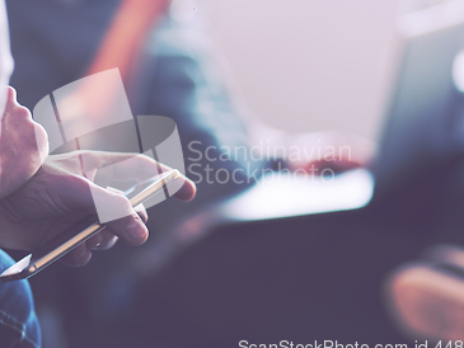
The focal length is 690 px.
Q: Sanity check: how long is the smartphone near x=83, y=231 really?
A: 140 mm
